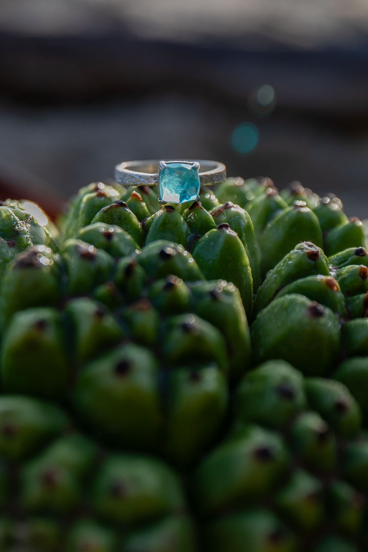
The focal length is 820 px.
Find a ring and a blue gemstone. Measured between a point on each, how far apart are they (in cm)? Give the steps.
Ring: at (171, 177), depth ~ 14.5 cm
Blue gemstone: at (178, 183), depth ~ 14.4 cm
Offset in the image plane ~ 0.2 cm
Depth offset = 14.5 - 14.4 = 0.1 cm
Distance = sqrt(offset in the image plane**2 + depth offset**2) = sqrt(0.2**2 + 0.1**2) = 0.2 cm
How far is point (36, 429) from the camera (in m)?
0.11
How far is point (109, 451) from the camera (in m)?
0.11
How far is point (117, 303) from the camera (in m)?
0.12
